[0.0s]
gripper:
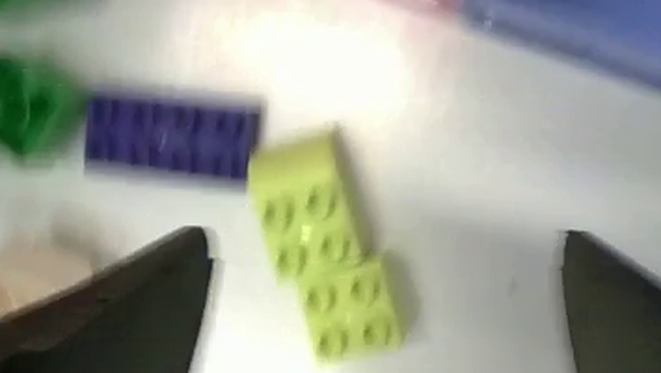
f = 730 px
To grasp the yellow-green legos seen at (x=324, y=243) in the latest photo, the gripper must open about 0.033 m.
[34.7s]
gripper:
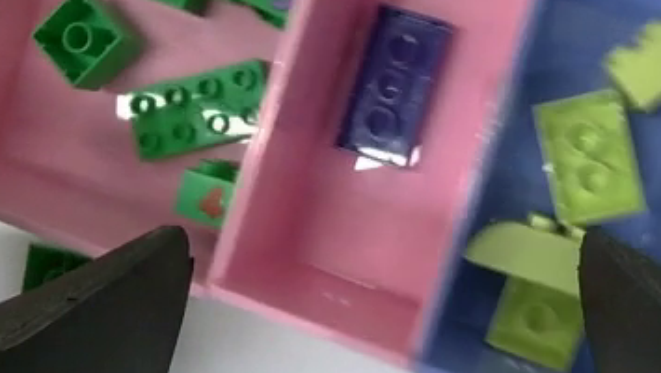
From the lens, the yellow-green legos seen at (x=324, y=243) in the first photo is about 0.252 m away.
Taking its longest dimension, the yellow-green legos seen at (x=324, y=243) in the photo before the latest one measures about 0.079 m.
